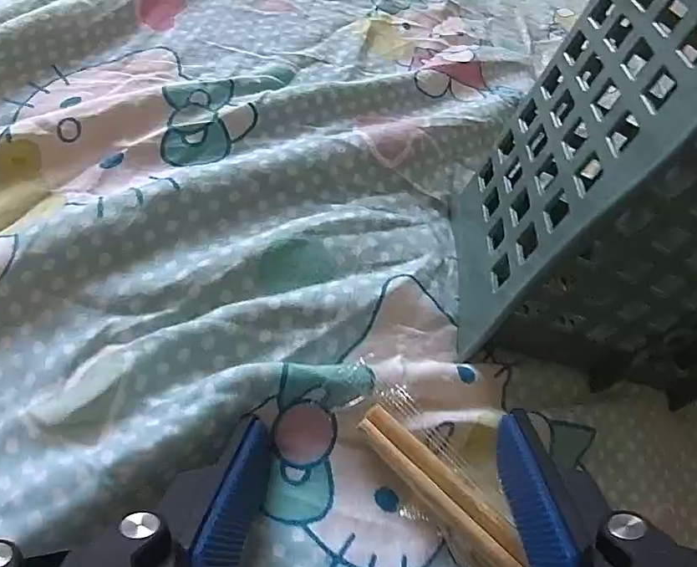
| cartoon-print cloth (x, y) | <41, 208> |
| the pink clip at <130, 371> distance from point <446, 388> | Not in this picture |
